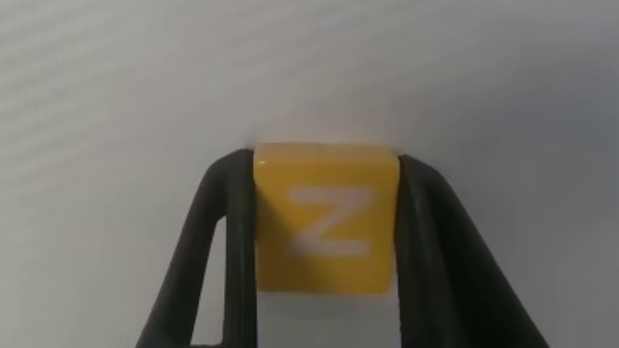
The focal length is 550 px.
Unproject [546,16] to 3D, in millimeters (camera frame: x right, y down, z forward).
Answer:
(50, -33, 120)

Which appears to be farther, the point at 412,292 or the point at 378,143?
the point at 378,143

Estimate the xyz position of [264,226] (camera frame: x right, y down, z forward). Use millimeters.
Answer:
(-10, 11, 116)

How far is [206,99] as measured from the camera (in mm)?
120

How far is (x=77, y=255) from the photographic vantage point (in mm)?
128

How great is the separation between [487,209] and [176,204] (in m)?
0.07

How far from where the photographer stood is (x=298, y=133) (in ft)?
0.41

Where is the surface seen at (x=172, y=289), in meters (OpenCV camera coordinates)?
(-0.023, 0.019, 0.090)

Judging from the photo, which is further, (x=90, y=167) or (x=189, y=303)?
(x=90, y=167)

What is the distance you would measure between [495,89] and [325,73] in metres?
0.04

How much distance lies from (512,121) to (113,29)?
89 mm

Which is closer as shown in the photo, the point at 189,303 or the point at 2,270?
the point at 189,303

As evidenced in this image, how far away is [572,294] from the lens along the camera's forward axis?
0.455 ft

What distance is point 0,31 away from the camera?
0.11 metres

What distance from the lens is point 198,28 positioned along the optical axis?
0.12 metres

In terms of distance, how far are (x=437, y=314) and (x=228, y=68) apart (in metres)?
0.07

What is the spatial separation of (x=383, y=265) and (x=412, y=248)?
19mm

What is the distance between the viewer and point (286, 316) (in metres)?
0.14

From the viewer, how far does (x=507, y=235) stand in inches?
5.24

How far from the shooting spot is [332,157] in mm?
115

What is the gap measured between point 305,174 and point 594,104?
2.64 inches
